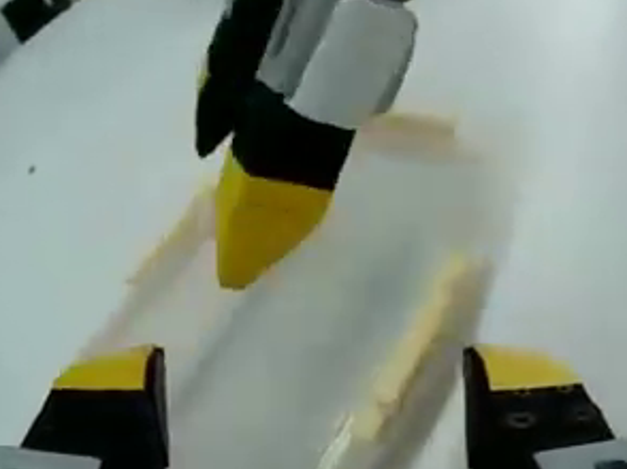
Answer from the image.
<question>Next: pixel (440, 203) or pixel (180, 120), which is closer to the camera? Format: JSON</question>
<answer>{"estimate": "pixel (440, 203)"}</answer>
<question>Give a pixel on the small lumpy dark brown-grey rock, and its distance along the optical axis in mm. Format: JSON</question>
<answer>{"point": null, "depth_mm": null}</answer>
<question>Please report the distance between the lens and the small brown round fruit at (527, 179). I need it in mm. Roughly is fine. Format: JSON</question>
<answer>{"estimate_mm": null}</answer>
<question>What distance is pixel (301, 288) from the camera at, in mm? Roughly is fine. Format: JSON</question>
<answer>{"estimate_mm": 236}</answer>
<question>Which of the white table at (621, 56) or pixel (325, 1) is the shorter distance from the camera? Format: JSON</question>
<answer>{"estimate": "pixel (325, 1)"}</answer>
